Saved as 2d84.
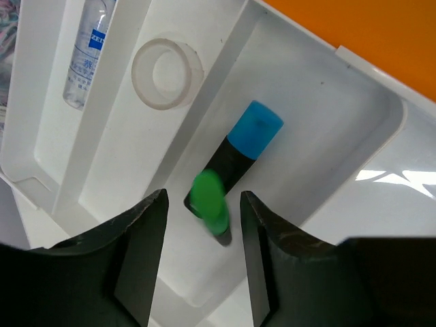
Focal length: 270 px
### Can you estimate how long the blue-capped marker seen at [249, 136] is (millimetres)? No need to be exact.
60 millimeters

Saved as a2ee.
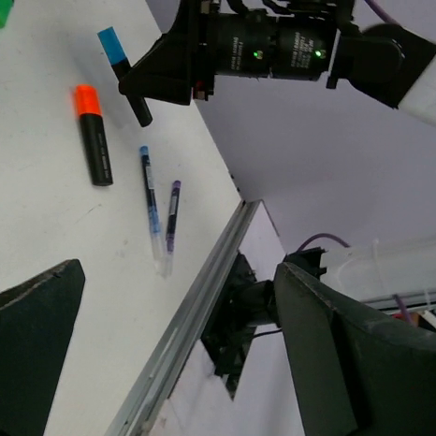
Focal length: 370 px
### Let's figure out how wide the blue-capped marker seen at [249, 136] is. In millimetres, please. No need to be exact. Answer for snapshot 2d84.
26 millimeters

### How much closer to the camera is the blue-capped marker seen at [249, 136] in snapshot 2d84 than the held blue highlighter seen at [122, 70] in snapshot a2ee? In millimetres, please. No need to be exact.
193 millimeters

